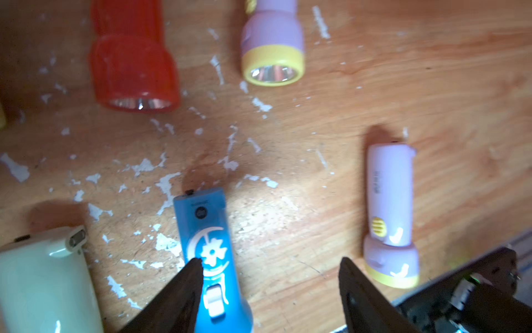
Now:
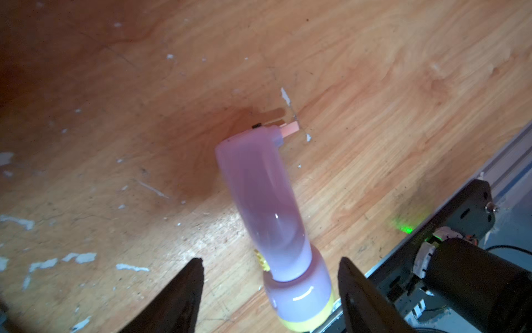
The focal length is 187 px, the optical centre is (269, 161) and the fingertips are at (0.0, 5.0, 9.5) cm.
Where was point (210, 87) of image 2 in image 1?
[370, 111]
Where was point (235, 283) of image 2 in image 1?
[337, 247]
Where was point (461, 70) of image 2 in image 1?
[508, 159]
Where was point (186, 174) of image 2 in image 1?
[339, 156]
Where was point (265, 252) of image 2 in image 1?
[389, 220]
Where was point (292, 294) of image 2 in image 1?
[398, 255]
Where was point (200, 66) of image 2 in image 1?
[370, 98]
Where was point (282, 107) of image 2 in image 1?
[402, 138]
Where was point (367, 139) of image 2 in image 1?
[442, 180]
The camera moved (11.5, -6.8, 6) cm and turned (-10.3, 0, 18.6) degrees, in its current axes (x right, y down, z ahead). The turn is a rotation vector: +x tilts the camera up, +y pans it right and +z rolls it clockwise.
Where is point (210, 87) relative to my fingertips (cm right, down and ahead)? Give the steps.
In image 1: (370, 111)
Lens distortion: small
With the camera's turn undone = (370, 111) rotated by (10.3, 0, -18.6) degrees = (350, 40)
Parallax in x = 350 - 210 = 140 px
Pixels from centre = 350 - 269 = 81 px
Depth = (focal length * move right - pixels from centre * move ahead) / parallax = (187 * 11.5 - 81 * 6) / 140 = (2150.5 - 486) / 140 = 1664.5 / 140 = 11.9 cm
Right of the camera ≈ -3.8 cm
Down from the camera ≈ -4.4 cm
From the fingertips = (right, down, depth) - fingertips = (-3.8, -4.4, 11.9) - (0.0, 5.0, 9.5) = (-3.8, -9.4, 2.4) cm
Between the fingers? no
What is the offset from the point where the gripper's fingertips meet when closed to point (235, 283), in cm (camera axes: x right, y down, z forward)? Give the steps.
In image 1: (337, 247)
Lens distortion: small
With the camera's turn undone = (337, 247) rotated by (10.3, 0, -18.6) degrees = (351, 185)
Parallax in x = 351 - 235 = 116 px
Pixels from centre = 351 - 269 = 82 px
Depth = (focal length * move right - pixels from centre * move ahead) / parallax = (187 * 11.5 - 82 * 6) / 116 = (2150.5 - 492) / 116 = 1658.5 / 116 = 14.3 cm
Right of the camera ≈ -2.6 cm
Down from the camera ≈ 8.8 cm
From the fingertips = (right, down, depth) - fingertips = (-2.6, 8.8, 14.3) - (0.0, 5.0, 9.5) = (-2.6, 3.8, 4.8) cm
Between the fingers? no
